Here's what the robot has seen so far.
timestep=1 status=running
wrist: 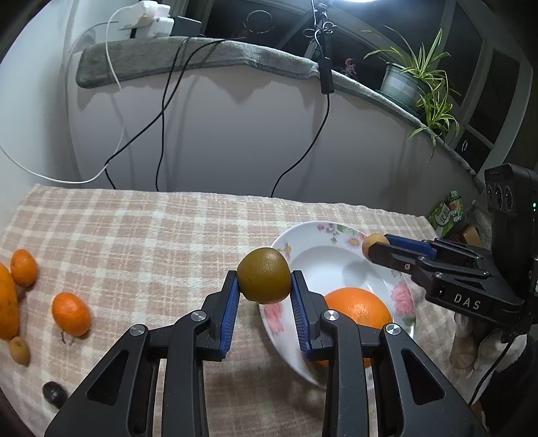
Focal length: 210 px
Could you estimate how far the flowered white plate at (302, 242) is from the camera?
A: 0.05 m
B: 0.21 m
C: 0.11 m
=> B: 0.21 m
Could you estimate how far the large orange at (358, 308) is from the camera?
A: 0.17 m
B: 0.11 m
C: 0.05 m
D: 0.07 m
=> B: 0.11 m
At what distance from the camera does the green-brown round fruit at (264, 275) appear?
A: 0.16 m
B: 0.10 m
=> B: 0.10 m
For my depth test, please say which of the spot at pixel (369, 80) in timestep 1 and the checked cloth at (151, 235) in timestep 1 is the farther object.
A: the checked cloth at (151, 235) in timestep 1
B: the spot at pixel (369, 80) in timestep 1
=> B: the spot at pixel (369, 80) in timestep 1
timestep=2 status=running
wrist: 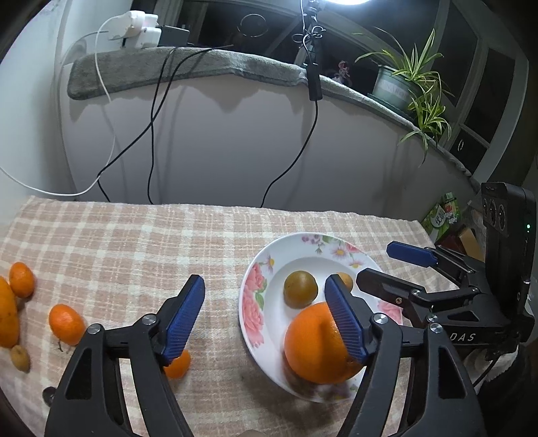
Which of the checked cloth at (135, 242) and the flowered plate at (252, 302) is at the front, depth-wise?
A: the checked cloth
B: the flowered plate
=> B: the flowered plate
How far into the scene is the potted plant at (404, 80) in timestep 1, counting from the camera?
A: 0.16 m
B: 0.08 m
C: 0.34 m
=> C: 0.34 m
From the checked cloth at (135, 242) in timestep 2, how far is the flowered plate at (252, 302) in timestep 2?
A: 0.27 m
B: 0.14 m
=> B: 0.14 m
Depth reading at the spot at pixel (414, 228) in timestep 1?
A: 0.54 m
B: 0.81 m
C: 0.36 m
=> C: 0.36 m
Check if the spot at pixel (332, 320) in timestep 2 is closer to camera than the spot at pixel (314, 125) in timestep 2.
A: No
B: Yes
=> B: Yes
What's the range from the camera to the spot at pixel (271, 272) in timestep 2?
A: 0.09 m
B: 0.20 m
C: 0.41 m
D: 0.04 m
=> B: 0.20 m
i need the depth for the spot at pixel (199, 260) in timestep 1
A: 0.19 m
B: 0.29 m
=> A: 0.19 m
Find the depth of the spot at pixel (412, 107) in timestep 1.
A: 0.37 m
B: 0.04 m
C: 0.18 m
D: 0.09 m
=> A: 0.37 m
